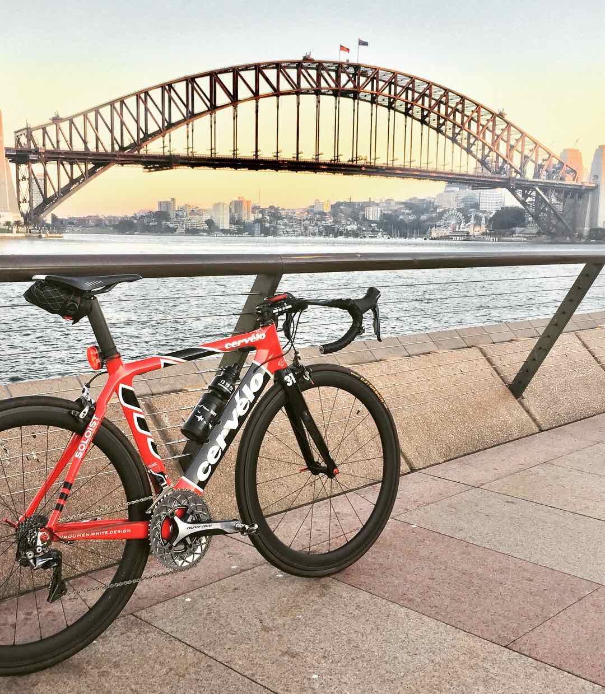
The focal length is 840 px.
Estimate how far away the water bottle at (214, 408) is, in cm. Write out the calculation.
Edge pixels: (235, 363), (189, 440)
Real size: about 25.3 cm
Apparent size = sqrt((235 - 189)^2 + (440 - 363)^2) = 90 px
Distance = focal length * real size / apparent size = 840 * 25.3 / 90 = 236.1 cm
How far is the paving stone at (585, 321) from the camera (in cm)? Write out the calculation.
Edge pixels: (574, 321), (601, 317)
Real size: about 20.3 cm
Apparent size = sqrt((601 - 574)^2 + (321 - 317)^2) = 27 px
Distance = focal length * real size / apparent size = 840 * 20.3 / 27 = 631.6 cm
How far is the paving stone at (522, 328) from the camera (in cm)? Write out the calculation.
Edge pixels: (507, 328), (545, 324)
Real size: about 26.0 cm
Apparent size = sqrt((545 - 507)^2 + (328 - 324)^2) = 38 px
Distance = focal length * real size / apparent size = 840 * 26.0 / 38 = 574.7 cm
